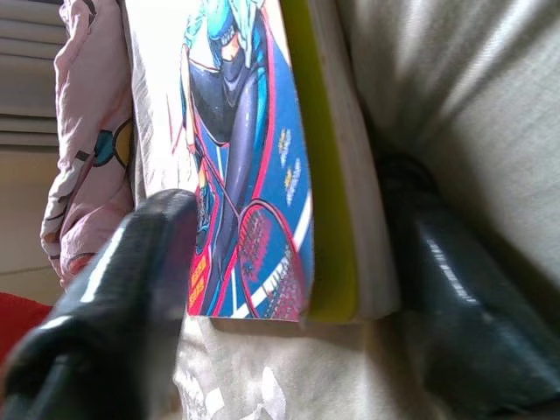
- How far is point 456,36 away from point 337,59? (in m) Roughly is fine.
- 0.03 m.
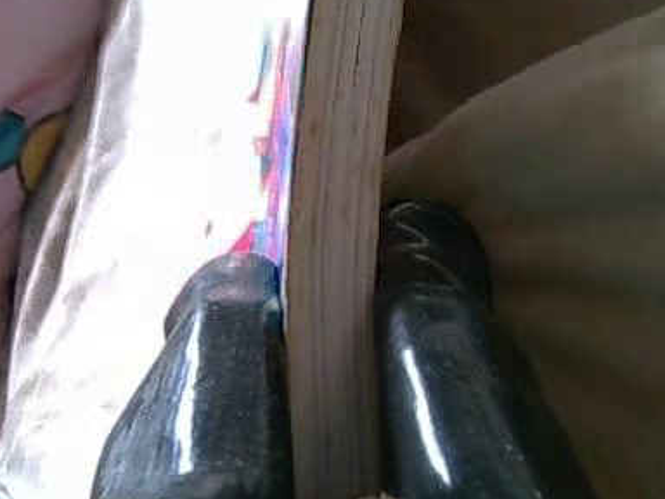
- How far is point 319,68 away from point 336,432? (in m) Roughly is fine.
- 0.04 m.
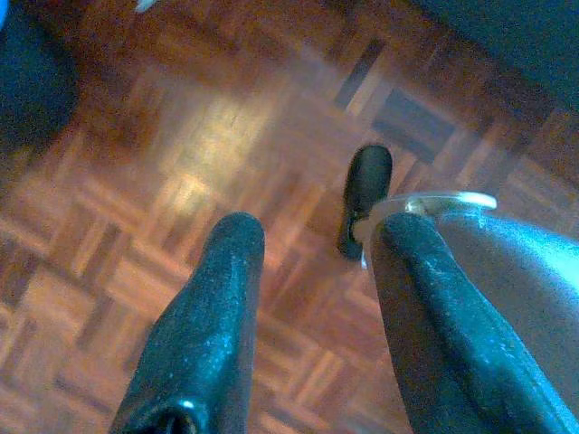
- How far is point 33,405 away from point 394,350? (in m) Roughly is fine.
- 0.88 m.
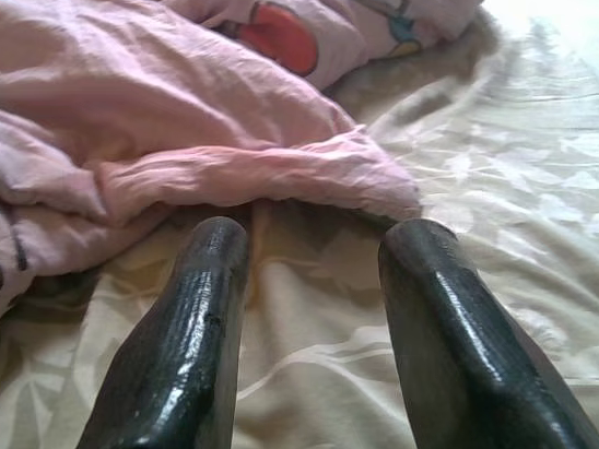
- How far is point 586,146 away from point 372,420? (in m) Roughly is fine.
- 0.28 m.
